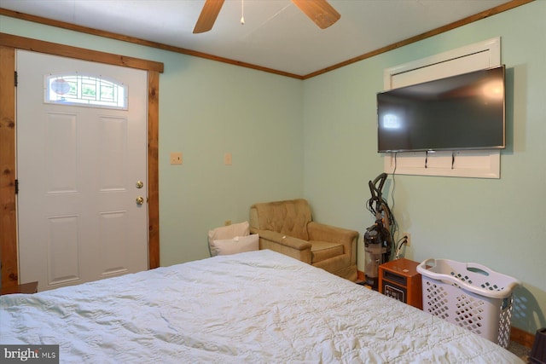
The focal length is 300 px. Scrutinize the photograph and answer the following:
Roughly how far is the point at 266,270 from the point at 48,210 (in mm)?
2005

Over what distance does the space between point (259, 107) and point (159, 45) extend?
1292 mm

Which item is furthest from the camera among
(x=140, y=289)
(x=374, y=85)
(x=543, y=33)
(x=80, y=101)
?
(x=374, y=85)

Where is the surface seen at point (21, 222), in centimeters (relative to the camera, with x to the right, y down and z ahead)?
(-204, 33, 242)

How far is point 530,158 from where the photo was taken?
215cm

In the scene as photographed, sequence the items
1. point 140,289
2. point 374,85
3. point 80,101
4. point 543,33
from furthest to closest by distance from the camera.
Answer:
point 374,85 → point 80,101 → point 543,33 → point 140,289

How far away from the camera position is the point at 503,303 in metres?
2.04

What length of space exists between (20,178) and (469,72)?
371 cm

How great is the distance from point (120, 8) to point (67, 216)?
178 cm

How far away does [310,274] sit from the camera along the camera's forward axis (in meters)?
1.79

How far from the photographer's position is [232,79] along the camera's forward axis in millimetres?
3455

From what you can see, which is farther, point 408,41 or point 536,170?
point 408,41

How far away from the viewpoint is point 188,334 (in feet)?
3.85

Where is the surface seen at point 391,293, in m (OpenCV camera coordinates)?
(1.04, 0.98, 2.62)

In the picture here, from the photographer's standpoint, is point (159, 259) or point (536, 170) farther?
point (159, 259)

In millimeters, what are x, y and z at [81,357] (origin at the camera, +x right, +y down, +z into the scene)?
(-660, 605, 1025)

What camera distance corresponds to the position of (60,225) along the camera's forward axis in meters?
2.57

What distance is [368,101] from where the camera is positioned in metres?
3.22

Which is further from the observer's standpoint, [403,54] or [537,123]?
[403,54]

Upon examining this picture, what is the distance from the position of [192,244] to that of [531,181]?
9.91 feet

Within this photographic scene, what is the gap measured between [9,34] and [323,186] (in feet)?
10.9

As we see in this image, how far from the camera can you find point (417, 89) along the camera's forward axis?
8.80ft

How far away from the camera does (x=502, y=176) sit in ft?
7.52
